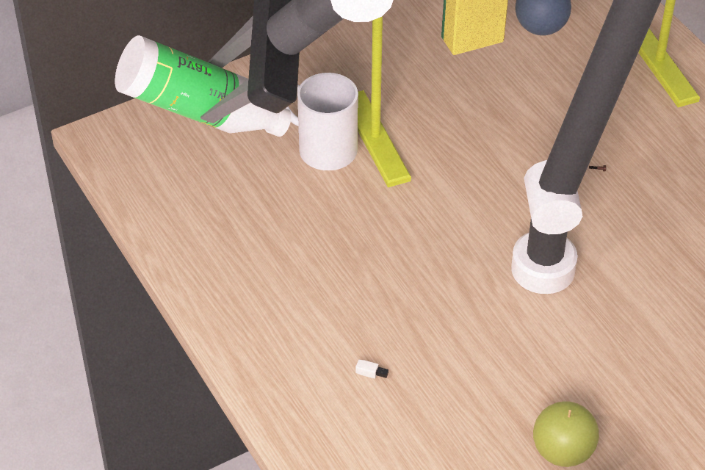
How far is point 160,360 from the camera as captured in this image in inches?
99.47

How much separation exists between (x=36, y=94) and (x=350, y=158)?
38.8 cm

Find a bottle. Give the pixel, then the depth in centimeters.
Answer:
(189, 87), 164.9 centimeters

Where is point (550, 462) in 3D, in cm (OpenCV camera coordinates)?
(20.5, 23.6, 174.5)

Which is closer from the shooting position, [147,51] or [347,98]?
[147,51]

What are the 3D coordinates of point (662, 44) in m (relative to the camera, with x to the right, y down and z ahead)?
(0.393, -0.242, 2.134)

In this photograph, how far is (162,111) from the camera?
2110mm

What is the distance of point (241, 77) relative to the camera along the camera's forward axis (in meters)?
1.70

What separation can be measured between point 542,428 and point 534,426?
2.0cm

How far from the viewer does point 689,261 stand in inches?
76.72

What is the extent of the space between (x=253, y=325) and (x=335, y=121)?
0.27 m

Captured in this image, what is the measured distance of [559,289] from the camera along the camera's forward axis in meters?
1.91

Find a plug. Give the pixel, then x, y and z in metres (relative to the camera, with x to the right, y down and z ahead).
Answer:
(370, 369), at (0.020, 0.146, 1.830)

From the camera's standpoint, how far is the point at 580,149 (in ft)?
5.77

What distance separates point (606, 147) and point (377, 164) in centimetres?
28.5

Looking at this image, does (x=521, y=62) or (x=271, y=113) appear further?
(x=521, y=62)

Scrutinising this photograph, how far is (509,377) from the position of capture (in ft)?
6.03

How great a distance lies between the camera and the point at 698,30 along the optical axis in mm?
3522
